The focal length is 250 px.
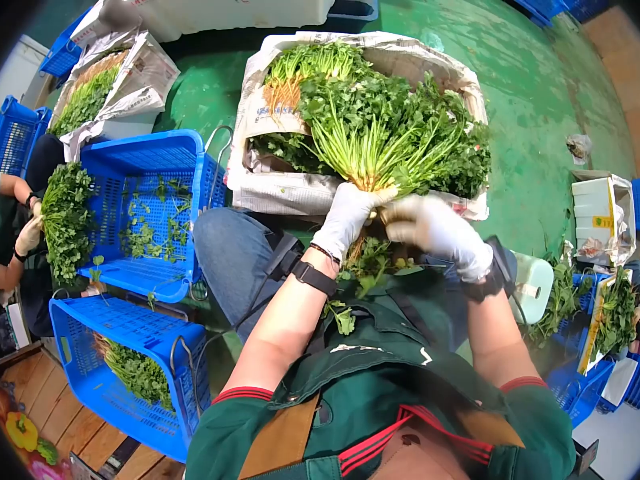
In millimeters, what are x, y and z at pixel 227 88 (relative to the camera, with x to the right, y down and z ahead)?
(-375, -604, 796)

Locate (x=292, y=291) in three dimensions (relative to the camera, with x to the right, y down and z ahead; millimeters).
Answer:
(-37, 68, 319)

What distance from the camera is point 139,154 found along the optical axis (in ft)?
2.13

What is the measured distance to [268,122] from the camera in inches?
16.75

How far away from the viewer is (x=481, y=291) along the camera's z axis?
25.4cm

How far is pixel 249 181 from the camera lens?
1.593 ft

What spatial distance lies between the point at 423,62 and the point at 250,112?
1.545 ft

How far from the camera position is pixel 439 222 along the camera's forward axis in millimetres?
262

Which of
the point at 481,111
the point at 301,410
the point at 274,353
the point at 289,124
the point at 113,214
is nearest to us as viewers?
the point at 301,410

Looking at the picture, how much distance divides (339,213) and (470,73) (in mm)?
588

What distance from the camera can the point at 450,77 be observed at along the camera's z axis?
50.1cm

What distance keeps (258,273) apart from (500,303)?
36.2 centimetres

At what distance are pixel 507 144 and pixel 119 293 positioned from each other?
5.790ft

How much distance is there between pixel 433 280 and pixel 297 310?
338mm

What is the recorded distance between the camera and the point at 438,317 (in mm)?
419

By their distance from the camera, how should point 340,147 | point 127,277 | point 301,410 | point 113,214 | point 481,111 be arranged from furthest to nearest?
point 113,214, point 127,277, point 481,111, point 340,147, point 301,410

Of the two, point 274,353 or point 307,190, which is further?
point 307,190

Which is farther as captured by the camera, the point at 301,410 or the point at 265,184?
the point at 265,184

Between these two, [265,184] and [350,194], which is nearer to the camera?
[350,194]

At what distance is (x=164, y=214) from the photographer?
2.626 feet

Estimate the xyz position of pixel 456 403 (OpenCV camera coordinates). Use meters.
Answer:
(0.120, 0.146, 0.159)

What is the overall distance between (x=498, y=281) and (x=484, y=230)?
70.2 cm

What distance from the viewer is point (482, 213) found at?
18.97 inches
